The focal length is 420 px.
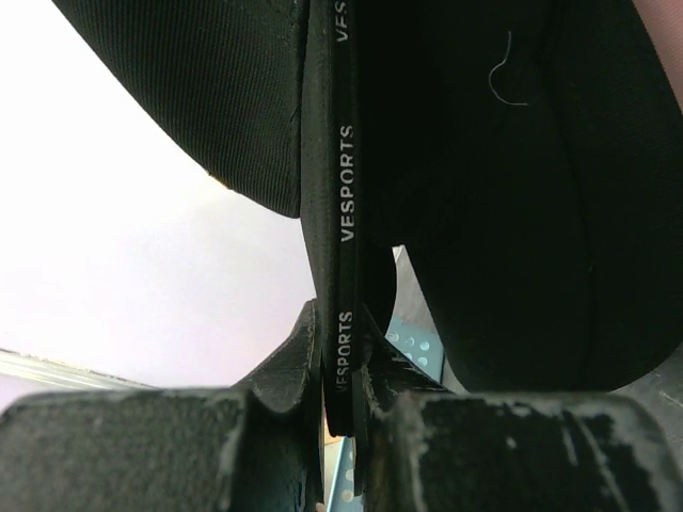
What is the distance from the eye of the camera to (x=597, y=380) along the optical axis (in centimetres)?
17.9

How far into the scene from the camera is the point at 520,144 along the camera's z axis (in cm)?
16.2

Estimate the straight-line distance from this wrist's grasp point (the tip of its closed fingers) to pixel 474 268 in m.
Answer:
0.07

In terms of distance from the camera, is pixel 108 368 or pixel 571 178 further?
pixel 108 368

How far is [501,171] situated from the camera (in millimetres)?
168

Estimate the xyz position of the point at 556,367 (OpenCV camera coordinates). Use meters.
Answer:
(0.094, 0.051, 0.187)

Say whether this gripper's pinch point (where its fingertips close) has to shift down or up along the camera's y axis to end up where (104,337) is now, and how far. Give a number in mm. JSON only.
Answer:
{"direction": "down", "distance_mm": 136}

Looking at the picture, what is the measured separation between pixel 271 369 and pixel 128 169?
632 millimetres

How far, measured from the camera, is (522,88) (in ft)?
0.50

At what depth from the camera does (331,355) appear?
94mm

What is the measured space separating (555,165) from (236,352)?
2.380ft

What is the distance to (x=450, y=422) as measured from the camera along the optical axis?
0.03 metres

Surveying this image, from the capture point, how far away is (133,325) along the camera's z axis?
0.76 meters

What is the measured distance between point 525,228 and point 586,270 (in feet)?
0.10

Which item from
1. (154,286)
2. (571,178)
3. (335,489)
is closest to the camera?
(571,178)

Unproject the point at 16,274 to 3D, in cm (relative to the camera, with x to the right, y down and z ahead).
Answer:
(-57.1, 3.3, 70.9)

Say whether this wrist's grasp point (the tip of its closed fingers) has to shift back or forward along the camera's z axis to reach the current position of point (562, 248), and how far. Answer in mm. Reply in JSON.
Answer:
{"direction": "forward", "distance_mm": 22}

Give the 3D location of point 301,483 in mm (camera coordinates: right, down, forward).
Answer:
(-7, 37, 66)

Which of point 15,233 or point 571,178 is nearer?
point 571,178

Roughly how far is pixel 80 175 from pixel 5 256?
0.22 m

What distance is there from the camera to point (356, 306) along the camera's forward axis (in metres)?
0.09

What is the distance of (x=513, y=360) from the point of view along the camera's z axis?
19.4 cm

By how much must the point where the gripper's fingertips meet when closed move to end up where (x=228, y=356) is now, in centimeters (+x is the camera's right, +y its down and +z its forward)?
(-22.6, 17.5, 64.6)

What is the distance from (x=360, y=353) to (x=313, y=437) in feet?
0.08

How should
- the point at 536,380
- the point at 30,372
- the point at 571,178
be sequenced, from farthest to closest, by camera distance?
the point at 30,372 > the point at 536,380 > the point at 571,178

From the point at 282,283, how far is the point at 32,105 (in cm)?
43.5
